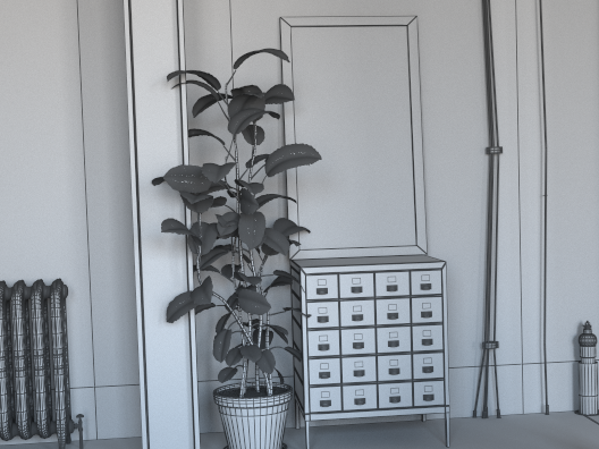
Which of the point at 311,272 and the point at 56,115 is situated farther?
the point at 56,115

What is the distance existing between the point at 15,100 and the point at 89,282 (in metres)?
1.12

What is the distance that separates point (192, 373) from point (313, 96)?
5.85 ft

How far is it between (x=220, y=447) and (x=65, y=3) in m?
2.68

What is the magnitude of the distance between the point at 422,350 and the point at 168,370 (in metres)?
1.36

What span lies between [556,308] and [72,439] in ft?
9.94

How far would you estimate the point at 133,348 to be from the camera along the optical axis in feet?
19.5

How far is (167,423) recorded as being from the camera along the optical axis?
533 cm

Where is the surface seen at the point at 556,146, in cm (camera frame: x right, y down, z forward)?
(158, -48, 614)

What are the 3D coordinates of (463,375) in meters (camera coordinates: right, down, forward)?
(1.01, 0.93, 6.13)

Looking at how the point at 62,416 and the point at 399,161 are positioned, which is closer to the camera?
the point at 62,416

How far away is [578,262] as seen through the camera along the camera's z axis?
20.3 ft

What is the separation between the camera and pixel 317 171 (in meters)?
5.90

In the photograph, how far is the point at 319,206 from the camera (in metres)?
5.89

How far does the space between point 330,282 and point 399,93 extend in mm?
1321

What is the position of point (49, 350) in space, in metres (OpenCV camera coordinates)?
(-1.43, 0.72, 5.79)

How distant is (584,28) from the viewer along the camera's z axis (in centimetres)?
613

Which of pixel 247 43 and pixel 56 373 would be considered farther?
pixel 247 43

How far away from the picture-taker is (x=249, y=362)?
19.7 feet

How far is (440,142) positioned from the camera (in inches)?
239

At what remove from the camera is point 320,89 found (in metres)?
5.93
